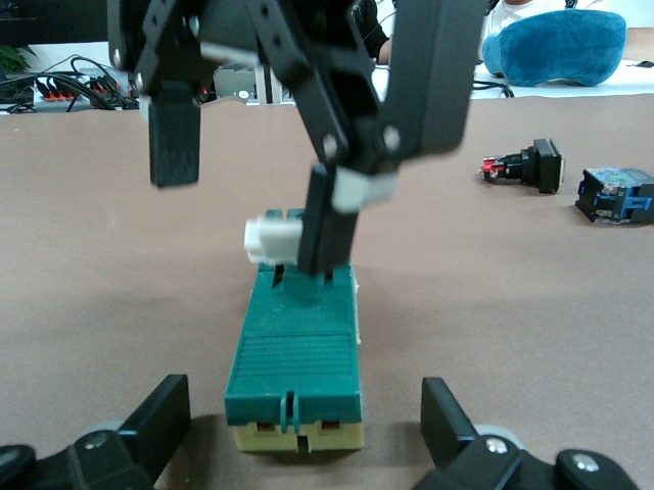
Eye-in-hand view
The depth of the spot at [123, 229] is 0.287 m.
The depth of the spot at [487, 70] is 0.996 m.
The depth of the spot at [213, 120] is 0.582 m.
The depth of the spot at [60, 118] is 0.625 m.
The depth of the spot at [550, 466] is 0.100 m.
